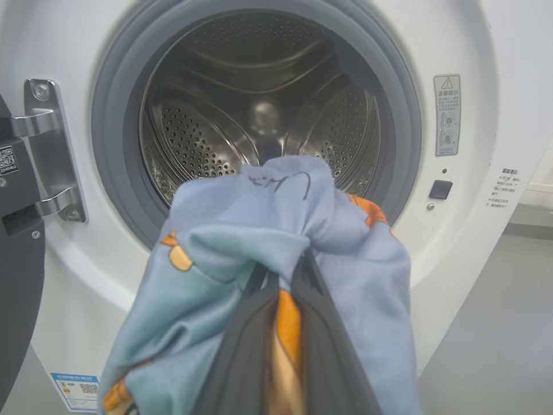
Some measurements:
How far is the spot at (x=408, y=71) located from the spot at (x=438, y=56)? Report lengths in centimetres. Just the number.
2.9
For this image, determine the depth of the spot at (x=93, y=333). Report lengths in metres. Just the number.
0.364
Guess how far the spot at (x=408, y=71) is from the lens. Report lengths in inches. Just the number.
9.8
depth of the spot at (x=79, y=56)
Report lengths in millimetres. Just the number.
234
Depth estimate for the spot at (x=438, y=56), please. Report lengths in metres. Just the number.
0.242
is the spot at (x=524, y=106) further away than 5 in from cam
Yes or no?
Yes
